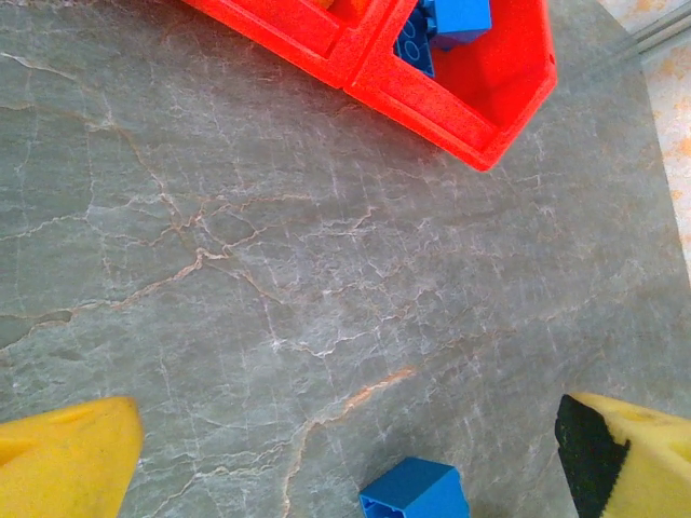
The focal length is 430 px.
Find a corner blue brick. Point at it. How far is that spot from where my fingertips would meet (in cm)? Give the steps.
Where the fingertips would meet: pixel (345, 417), depth ≈ 9.4 cm
Corner blue brick: pixel (421, 488), depth ≈ 19.8 cm
Forward = object depth - fingertip depth = 19.8 - 9.4 = 10.4 cm
Right of the fingertips ≈ 3.7 cm
Down from the fingertips ≈ 7.2 cm
Distance = √(forward² + right² + down²) = √(10.4² + 3.7² + 7.2²) = 13.2 cm
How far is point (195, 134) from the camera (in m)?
0.20
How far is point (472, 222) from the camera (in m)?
0.31
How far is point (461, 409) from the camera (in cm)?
26.2
